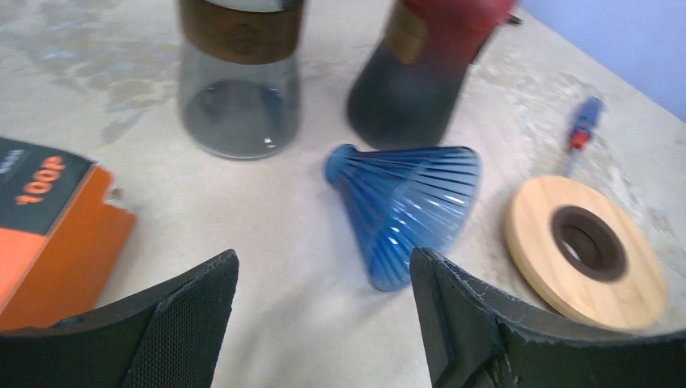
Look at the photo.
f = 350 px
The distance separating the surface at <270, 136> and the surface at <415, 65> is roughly 10.9 cm.
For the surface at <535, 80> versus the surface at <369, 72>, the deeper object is the surface at <535, 80>.
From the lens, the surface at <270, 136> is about 24.3 cm away.
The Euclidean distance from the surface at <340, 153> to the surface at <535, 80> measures 30.9 cm.
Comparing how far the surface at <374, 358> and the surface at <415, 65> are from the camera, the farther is the surface at <415, 65>.
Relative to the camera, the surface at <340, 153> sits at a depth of 23.1 cm.
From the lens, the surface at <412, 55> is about 22.3 cm away.
